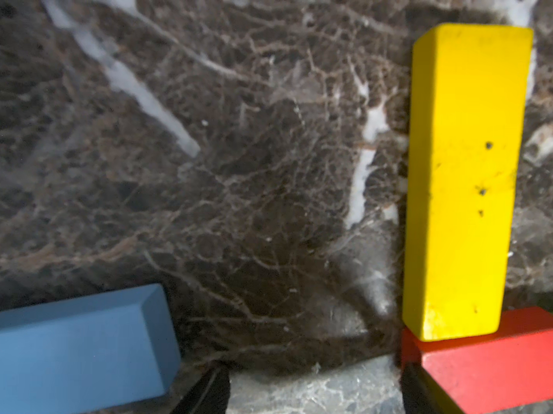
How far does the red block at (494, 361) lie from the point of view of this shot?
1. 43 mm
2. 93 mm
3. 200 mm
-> 2.
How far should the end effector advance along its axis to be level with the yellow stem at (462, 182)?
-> 13 mm
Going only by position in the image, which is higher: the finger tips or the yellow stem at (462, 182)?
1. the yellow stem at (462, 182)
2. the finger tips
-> 1.
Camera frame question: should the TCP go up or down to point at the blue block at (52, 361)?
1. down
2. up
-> 2.
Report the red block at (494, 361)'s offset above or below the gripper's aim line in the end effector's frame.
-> 7 mm up
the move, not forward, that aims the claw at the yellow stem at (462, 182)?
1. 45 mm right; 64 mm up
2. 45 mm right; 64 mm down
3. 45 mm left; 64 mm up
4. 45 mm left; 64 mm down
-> 1.
